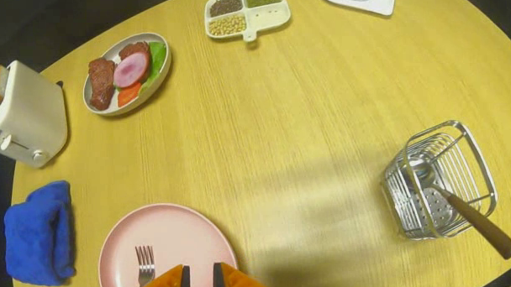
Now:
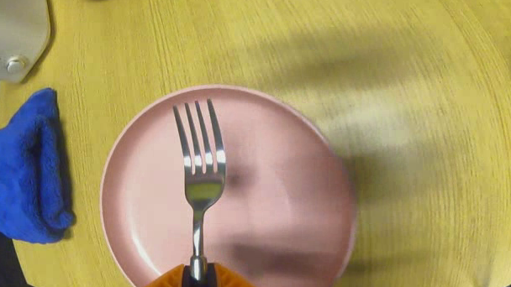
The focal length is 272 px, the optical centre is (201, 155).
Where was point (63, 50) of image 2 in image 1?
[77, 153]
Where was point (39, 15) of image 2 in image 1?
[59, 116]
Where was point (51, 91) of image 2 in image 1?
[66, 183]
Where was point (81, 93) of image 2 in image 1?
[88, 189]
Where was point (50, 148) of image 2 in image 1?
[64, 224]
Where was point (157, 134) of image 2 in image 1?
[141, 227]
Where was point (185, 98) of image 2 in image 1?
[157, 208]
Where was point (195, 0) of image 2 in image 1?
[168, 139]
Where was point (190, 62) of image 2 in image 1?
[161, 184]
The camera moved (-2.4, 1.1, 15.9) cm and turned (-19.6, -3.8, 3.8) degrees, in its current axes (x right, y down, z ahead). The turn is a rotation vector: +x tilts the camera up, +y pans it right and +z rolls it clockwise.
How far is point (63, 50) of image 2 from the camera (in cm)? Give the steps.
Same point in image 1: (77, 153)
Lens distortion: too large to triangulate
Depth ~ 31.3 cm
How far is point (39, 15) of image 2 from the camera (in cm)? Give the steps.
Same point in image 1: (59, 116)
Lens distortion: too large to triangulate
Depth ~ 29.0 cm
